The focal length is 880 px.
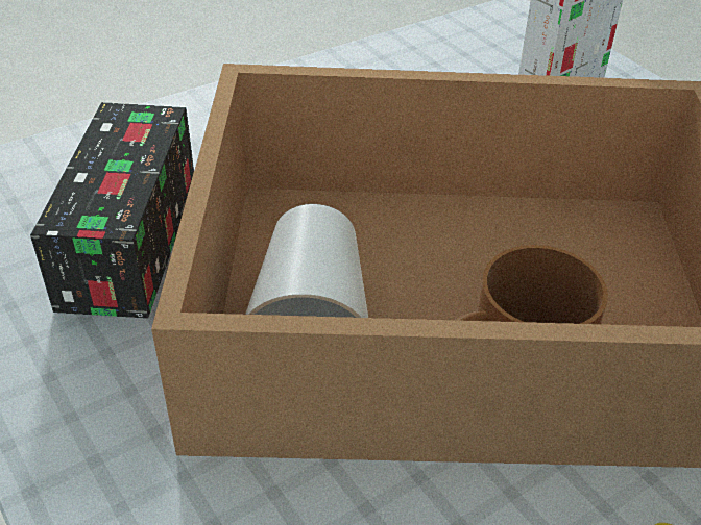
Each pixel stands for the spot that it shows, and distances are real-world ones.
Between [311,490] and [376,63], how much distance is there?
0.550 metres

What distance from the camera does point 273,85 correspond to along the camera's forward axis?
719 millimetres

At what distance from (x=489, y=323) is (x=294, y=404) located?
0.430 ft

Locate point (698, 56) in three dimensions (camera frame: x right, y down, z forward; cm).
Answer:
(98.1, -58.1, 243.4)

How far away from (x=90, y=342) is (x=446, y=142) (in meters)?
0.333

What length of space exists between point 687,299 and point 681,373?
0.645ft

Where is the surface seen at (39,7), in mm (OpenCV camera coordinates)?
(-892, -732, 2554)

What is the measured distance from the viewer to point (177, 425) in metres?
0.558

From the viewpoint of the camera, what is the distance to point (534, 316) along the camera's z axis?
64.6 centimetres

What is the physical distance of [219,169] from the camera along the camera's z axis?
633 millimetres

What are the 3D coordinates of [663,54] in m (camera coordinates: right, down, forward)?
(0.884, -0.587, 2.438)

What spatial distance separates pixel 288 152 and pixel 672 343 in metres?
0.384

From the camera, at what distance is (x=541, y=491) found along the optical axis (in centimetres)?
56.2

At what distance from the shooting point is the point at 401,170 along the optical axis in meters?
0.771

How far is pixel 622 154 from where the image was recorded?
753 millimetres

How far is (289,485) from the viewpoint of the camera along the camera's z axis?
563mm

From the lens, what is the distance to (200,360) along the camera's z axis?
51.6 centimetres

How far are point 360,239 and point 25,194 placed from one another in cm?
29.9
